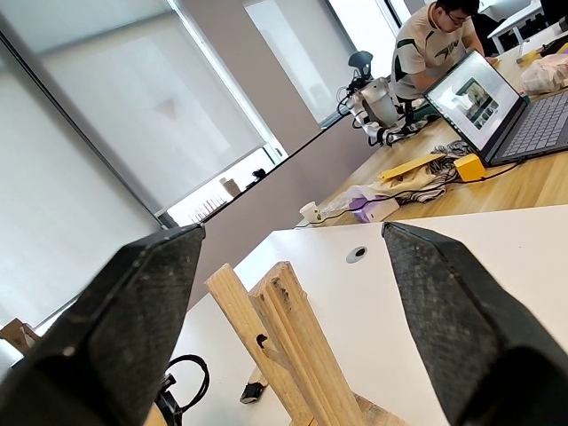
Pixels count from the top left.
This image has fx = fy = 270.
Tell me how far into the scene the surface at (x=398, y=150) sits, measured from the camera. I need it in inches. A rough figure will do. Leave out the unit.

47

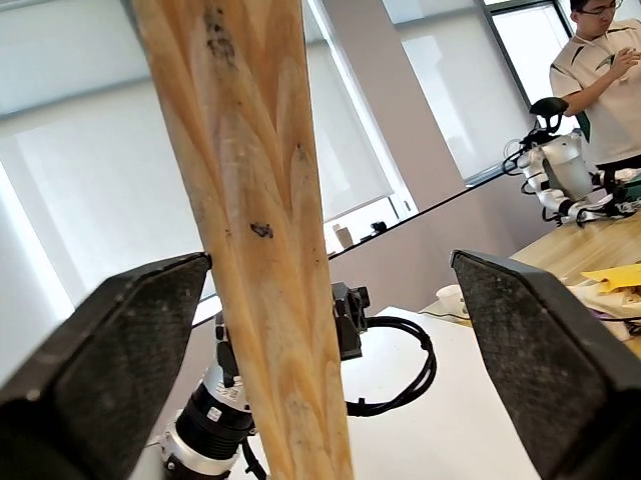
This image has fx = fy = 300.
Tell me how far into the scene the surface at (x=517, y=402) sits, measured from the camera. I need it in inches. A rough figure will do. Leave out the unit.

3

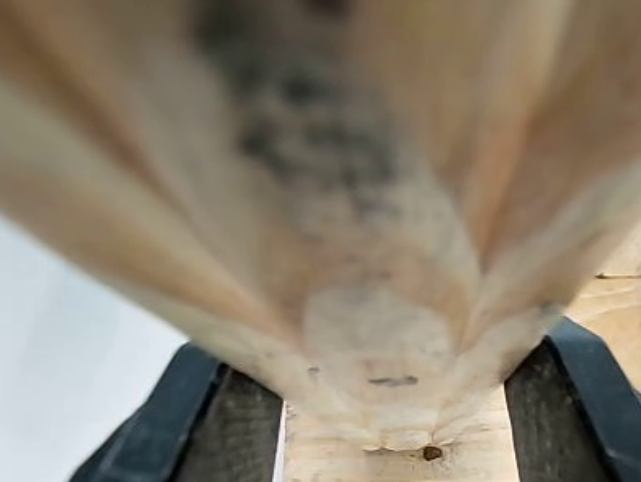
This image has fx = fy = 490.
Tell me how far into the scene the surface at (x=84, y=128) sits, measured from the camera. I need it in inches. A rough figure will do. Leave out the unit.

2

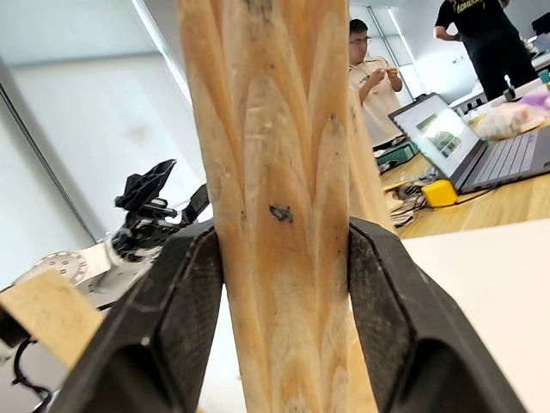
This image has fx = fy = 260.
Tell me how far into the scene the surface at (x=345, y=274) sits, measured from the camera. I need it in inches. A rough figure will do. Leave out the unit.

3

